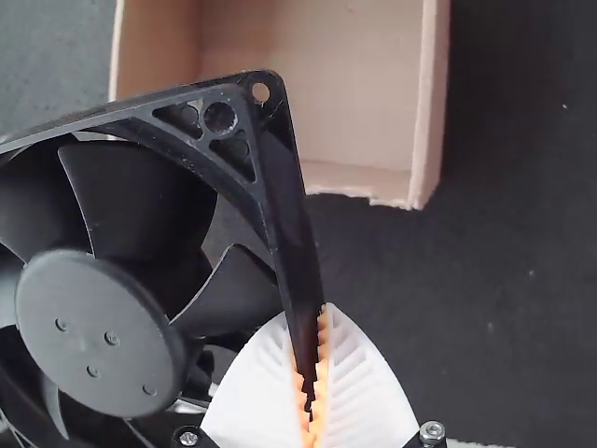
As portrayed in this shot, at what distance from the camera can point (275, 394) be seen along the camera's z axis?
0.379 feet

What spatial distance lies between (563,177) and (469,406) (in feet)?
0.55

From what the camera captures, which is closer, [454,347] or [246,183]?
[246,183]

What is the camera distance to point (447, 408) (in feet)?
1.09

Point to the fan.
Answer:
(141,290)

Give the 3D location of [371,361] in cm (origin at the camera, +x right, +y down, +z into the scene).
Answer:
(1.6, 3.1, 12.4)

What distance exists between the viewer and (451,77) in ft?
0.93

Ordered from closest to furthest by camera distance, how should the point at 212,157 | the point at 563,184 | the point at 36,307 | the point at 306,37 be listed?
the point at 212,157 < the point at 36,307 < the point at 563,184 < the point at 306,37

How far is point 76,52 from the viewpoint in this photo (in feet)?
1.25

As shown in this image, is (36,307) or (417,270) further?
(417,270)

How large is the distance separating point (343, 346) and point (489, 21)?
233 mm

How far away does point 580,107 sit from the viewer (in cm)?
25.9

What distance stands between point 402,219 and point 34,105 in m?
0.35

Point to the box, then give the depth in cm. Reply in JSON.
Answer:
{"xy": [308, 84], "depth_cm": 31.4}

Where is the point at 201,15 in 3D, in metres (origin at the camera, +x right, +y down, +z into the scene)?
(-0.073, -0.154, 0.324)

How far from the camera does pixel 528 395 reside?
308mm

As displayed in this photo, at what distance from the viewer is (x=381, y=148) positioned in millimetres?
306

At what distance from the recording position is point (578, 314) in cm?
28.5

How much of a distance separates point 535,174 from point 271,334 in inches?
8.58
